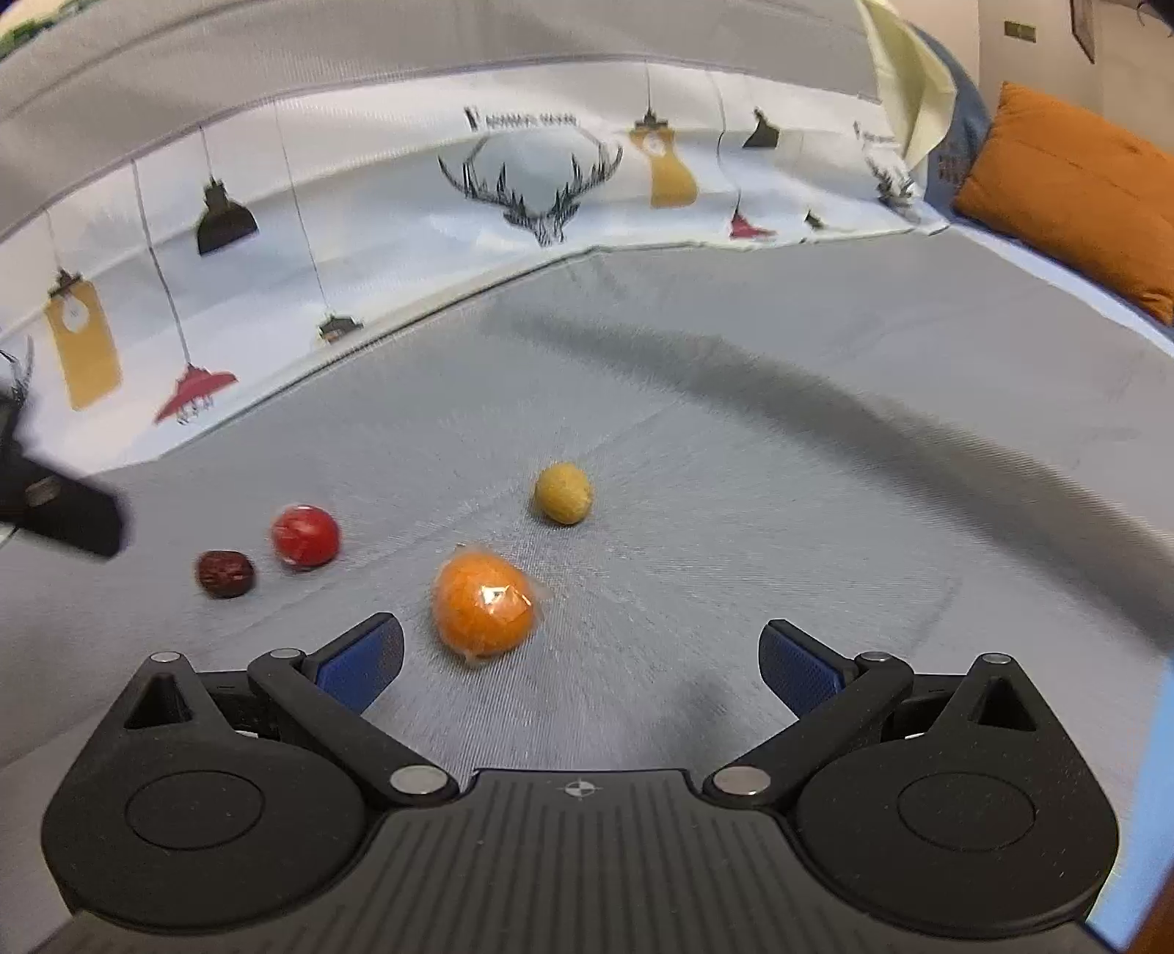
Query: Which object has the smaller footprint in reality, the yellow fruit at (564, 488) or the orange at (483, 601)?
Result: The yellow fruit
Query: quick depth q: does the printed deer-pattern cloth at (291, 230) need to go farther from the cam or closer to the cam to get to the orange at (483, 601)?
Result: Closer
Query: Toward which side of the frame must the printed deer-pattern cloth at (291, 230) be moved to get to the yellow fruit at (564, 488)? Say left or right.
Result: Right
